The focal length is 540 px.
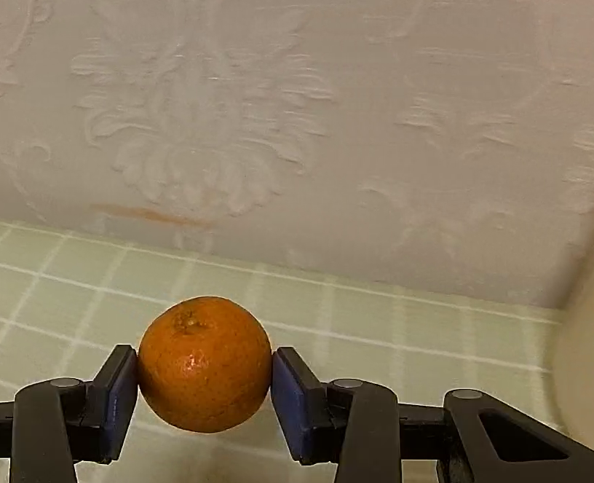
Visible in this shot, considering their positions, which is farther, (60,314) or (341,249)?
(341,249)

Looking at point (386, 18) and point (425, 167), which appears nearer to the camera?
point (386, 18)

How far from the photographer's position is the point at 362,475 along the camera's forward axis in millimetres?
71

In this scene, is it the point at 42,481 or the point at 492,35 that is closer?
the point at 42,481

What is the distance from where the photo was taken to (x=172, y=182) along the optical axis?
0.984 ft

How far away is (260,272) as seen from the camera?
0.295 meters

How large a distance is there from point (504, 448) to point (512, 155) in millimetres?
212

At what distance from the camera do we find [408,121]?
0.862ft

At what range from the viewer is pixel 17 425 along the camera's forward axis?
0.075 m

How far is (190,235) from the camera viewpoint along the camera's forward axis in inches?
12.56

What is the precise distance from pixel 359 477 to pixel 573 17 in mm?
237

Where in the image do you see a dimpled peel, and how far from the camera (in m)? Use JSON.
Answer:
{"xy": [204, 365], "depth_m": 0.127}

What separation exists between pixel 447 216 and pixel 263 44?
0.439ft

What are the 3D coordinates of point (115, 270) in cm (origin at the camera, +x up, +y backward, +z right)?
(-1.6, -28.1, -9.7)

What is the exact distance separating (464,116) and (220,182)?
0.135 m

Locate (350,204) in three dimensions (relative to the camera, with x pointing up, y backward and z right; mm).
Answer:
(20, -296, 29)

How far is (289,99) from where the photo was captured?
0.865ft

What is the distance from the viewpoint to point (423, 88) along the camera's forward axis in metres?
0.252
